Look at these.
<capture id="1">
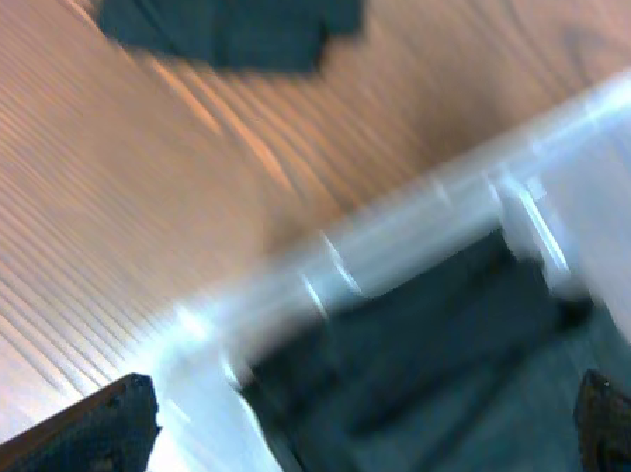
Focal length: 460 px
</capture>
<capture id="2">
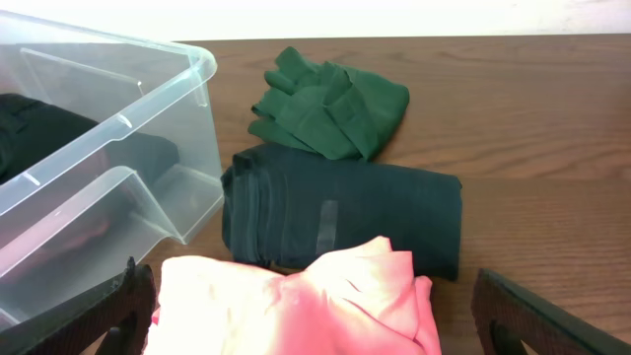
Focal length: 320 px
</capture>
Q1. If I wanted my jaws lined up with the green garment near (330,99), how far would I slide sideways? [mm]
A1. right 15

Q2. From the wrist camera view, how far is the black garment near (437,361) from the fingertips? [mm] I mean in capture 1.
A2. 199

